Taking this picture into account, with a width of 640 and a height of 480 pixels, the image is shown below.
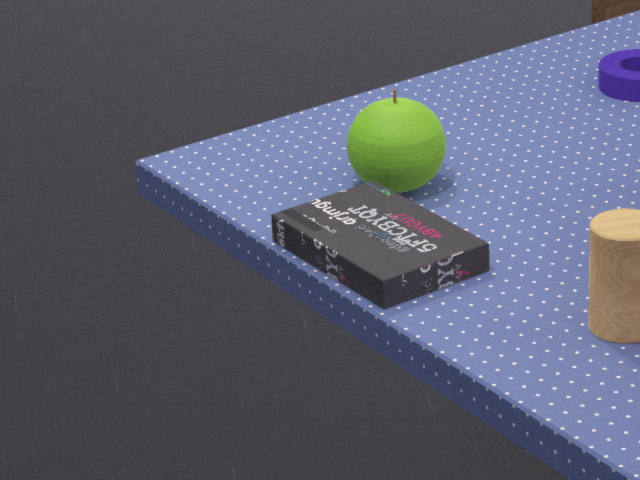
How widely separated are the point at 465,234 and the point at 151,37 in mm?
3068

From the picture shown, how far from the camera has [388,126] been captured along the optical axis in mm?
1585

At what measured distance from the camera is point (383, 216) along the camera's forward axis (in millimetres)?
1536

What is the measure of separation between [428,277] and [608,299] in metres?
0.134

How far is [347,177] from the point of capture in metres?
1.650

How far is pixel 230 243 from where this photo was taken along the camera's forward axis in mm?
1602

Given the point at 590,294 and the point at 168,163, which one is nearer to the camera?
the point at 590,294

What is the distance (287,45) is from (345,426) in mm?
1480

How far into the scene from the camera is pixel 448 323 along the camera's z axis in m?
1.439

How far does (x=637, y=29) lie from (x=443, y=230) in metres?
0.458

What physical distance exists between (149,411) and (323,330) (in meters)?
0.331

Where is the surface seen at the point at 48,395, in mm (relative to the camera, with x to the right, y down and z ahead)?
(-391, 224, 3226)

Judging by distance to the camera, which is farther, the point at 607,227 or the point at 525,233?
the point at 525,233

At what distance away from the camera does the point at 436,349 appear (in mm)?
1409

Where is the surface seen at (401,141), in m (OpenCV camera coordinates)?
(0.057, -0.069, 1.582)

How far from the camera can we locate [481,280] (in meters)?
1.492

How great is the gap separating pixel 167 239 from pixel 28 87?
75.9 cm

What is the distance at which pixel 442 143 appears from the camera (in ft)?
5.256

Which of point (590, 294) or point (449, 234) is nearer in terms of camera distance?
point (590, 294)

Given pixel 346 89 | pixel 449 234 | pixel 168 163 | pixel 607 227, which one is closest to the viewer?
pixel 607 227

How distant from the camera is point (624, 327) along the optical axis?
139.9 cm

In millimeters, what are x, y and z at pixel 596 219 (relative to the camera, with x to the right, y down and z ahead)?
(172, -13, 1399)

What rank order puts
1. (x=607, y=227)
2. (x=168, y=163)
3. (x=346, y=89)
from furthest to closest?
(x=346, y=89), (x=168, y=163), (x=607, y=227)
